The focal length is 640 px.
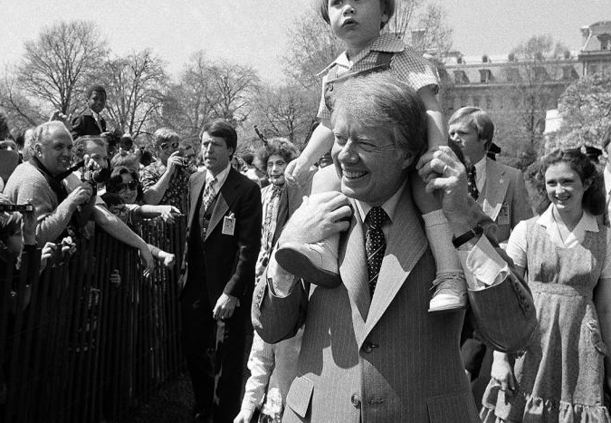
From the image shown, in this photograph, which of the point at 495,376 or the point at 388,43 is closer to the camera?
the point at 388,43

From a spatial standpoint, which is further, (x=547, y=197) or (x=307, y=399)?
(x=547, y=197)

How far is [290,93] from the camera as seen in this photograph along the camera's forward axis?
39044 millimetres

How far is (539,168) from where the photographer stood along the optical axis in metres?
4.38

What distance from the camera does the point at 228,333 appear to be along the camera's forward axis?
15.5ft

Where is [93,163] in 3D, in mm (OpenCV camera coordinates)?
(-1555, -352, 4563)

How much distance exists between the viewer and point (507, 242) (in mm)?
4629

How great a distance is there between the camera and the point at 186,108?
5138 centimetres

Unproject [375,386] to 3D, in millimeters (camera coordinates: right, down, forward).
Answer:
(207, 523, 1945)

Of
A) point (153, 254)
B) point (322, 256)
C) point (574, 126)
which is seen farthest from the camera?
point (574, 126)

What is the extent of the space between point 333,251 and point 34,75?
47.3m

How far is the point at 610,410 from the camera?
392cm

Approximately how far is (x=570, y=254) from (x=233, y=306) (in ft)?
7.33

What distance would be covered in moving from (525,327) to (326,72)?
145 cm

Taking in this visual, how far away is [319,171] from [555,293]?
2.25 m

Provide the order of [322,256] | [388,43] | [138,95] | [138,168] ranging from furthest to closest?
[138,95], [138,168], [388,43], [322,256]

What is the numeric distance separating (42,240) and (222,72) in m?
50.3

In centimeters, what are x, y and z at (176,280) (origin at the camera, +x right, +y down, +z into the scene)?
(-131, 70, 638)

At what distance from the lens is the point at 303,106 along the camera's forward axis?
38290mm

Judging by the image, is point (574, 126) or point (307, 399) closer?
point (307, 399)

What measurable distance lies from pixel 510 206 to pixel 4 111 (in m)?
4.56

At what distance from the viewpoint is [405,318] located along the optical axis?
1976 millimetres

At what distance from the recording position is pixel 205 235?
507cm
